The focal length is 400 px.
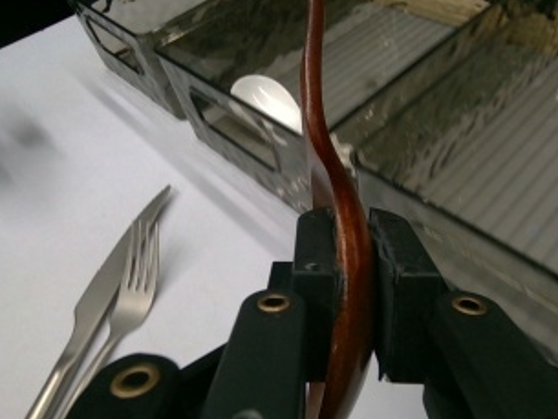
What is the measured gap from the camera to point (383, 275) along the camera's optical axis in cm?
7.7

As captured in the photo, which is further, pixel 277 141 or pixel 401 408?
pixel 277 141

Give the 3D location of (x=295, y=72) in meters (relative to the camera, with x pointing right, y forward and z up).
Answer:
(0.015, 0.349, 0.120)

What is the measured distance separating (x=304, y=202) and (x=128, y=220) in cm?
12.7

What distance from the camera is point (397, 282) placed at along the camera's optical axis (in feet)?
0.227

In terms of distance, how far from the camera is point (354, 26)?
0.379 m

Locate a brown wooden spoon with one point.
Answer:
[313, 103]

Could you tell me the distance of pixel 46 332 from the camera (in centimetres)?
23.8

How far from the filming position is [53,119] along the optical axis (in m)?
0.381

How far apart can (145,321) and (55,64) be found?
356 mm

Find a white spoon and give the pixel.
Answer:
(264,99)

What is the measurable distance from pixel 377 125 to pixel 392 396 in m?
0.131

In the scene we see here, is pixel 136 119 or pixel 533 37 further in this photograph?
pixel 136 119

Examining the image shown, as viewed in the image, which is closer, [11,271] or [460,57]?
[460,57]

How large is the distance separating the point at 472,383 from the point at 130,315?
0.694ft

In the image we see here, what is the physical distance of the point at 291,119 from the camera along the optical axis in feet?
0.970

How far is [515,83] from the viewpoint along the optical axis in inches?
10.65

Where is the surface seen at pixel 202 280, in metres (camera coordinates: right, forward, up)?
(-0.044, 0.237, -0.042)

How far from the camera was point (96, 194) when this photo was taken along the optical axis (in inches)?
11.97
